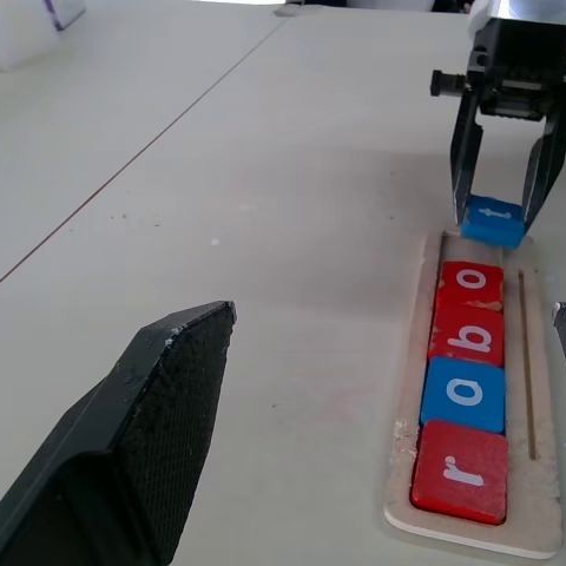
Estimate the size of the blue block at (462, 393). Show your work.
Physical size ≈ 3.1 cm
Edge pixels: (424, 389), (504, 399)
Size in the image = √((504 - 424)² + (399 - 389)²) = 81 px
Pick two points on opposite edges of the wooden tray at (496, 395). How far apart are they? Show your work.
Physical size ≈ 6.1 cm
Edge pixels: (400, 387), (549, 400)
Size in the image = √((549 - 400)² + (400 - 387)²) = 150 px
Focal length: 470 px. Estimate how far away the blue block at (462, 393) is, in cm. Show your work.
Depth = focal length · physical size / size in the image = 470 · 3.1 / 81 = 18.0 cm
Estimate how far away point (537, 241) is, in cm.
27.0
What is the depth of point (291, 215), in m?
0.29
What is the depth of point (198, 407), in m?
0.08
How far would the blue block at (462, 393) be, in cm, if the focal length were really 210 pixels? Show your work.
Depth = focal length · physical size / size in the image = 210 · 3.1 / 81 = 8.0 cm
